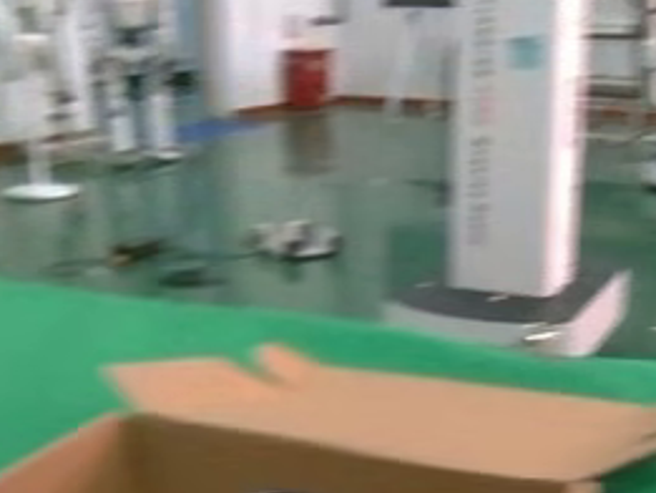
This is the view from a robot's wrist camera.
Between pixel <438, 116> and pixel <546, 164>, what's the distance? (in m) The vector from pixel <438, 116> to pixel <546, 164> has a length of 4.740 meters.
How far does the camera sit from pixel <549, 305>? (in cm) Pixel <549, 305> has a depth from the camera of 250.7 centimeters.
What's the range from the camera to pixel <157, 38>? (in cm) In this image, the depth of pixel <157, 38> is roughly 646.2 centimeters.
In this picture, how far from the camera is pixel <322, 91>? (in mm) From the viewpoint of this photo, pixel <322, 91> is 7501 millimeters away.
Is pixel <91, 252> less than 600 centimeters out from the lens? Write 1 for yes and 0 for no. 1
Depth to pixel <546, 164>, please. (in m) The distance between the lens and pixel <546, 164> is 2.476 meters.
